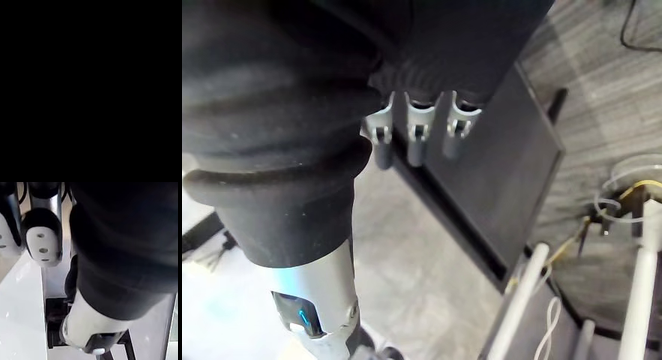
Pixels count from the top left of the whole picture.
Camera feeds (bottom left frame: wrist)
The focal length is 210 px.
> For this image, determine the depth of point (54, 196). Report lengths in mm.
102 millimeters
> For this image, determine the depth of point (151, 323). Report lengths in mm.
518 millimeters
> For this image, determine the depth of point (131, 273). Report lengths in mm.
62 millimeters
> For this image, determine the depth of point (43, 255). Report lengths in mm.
113 millimeters
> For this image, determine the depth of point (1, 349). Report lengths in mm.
331 millimeters
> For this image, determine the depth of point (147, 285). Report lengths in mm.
63 millimeters
